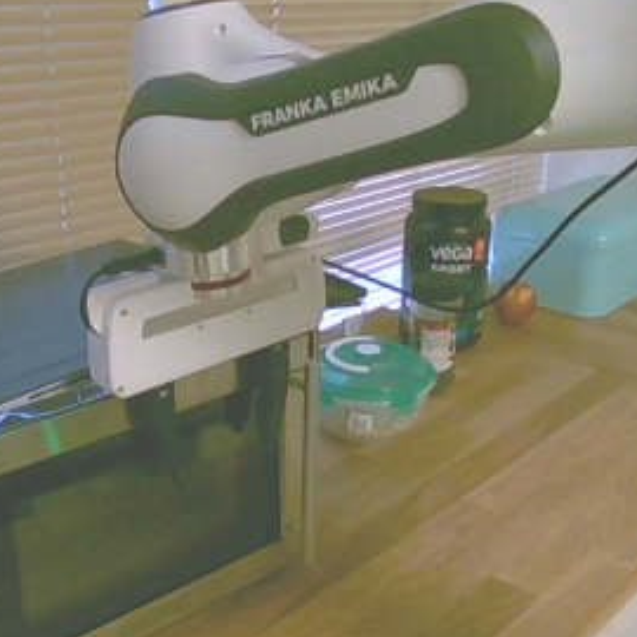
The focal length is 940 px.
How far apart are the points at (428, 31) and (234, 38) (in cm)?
20.0
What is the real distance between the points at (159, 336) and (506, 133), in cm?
31.7
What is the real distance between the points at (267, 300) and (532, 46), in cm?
34.7
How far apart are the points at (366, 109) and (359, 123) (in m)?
0.008
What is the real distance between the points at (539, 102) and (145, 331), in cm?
33.5
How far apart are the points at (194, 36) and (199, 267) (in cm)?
15.1
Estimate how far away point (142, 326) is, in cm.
66.2
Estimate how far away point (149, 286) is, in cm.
65.4
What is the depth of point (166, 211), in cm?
51.7
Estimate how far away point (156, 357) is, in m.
0.674
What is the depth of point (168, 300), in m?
0.665
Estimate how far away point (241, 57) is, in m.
0.588
